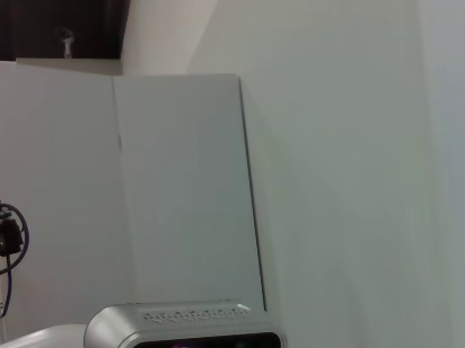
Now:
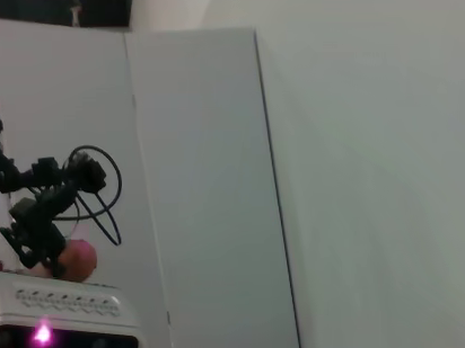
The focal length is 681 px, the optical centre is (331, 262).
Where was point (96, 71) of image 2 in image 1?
[85, 112]
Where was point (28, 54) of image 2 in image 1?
[20, 94]
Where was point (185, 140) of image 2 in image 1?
[168, 179]
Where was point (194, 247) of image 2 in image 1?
[173, 282]
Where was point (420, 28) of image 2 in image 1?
[386, 94]
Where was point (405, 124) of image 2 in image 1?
[372, 179]
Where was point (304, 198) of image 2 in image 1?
[280, 239]
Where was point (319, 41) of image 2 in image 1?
[297, 94]
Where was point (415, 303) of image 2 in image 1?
[379, 347]
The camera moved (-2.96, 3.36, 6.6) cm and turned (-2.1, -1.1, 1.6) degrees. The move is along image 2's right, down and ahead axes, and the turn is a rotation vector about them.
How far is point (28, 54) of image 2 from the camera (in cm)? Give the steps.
In image 1: (20, 94)
Lens distortion: small
Without the rotation = (20, 94) rotated by (2.1, 1.1, -1.6) degrees = (28, 77)
Shift in y = 77 − 54 = 23 px
Pixels from centre = 77 − 262 = -185 px
Depth = (focal length × move down − pixels from centre × move ahead) / shift = (681 × 3.36 − (-185) × 6.6) / 23 = (2288.16 − (-1221)) / 23 = 3509.16 / 23 = 152.6 cm
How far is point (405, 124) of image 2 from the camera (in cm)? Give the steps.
In image 1: (372, 179)
Lens distortion: small
Without the rotation = (372, 179) rotated by (2.1, 1.1, -1.6) degrees = (383, 152)
Shift in y = 152 − 124 = 28 px
Pixels from centre = 152 − 262 = -110 px
Depth = (focal length × move down − pixels from centre × move ahead) / shift = (681 × 3.36 − (-110) × 6.6) / 28 = (2288.16 − (-726)) / 28 = 3014.16 / 28 = 107.6 cm
